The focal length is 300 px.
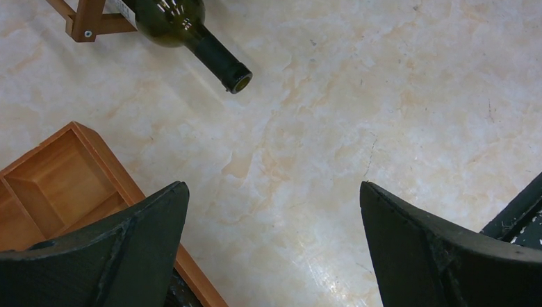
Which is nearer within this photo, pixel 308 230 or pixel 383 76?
pixel 308 230

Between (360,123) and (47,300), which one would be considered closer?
(47,300)

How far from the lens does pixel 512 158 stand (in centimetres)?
37.2

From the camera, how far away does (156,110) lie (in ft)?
1.22

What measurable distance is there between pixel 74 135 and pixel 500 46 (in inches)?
21.58

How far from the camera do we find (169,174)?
0.36 metres

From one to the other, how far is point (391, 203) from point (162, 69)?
0.35 meters

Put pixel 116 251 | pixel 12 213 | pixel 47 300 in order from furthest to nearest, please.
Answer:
pixel 12 213 > pixel 116 251 > pixel 47 300

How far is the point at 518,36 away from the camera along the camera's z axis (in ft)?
1.33

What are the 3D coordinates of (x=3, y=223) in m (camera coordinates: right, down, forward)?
(-0.300, 0.079, 0.335)

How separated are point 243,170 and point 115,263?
27.9 centimetres

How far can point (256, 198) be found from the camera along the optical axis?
35.4cm

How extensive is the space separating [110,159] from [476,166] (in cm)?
43.6

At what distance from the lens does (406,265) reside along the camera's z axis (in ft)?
0.32

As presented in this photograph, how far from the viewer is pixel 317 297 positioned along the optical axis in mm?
336

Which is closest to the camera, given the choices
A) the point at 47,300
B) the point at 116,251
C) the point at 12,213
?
the point at 47,300

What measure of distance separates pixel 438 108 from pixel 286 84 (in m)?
0.20

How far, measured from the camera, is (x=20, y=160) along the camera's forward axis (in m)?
0.31

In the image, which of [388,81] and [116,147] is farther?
[388,81]

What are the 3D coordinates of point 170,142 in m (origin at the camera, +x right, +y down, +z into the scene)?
(-0.122, -0.013, 0.364)

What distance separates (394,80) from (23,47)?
1.573 feet

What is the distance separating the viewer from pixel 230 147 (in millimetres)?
365

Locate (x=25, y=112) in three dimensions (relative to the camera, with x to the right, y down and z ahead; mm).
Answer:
(-302, -50, 365)
